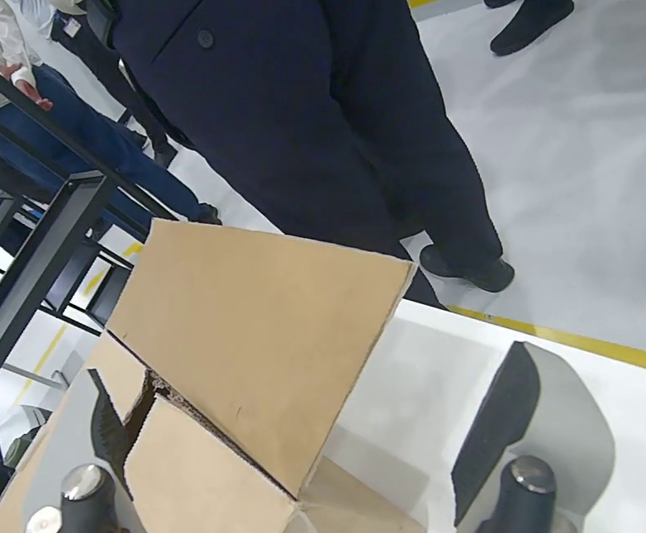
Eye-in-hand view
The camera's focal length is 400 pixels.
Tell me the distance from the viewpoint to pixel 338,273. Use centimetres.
It's about 19.7 cm away.
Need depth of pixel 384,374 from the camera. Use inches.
Close to 13.8 in.
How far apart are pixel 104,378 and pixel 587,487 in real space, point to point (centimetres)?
I get 34.8 cm.
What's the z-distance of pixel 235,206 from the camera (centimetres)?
Maybe 191.7 cm.
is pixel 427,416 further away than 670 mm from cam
no
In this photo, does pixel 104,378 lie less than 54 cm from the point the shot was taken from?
yes
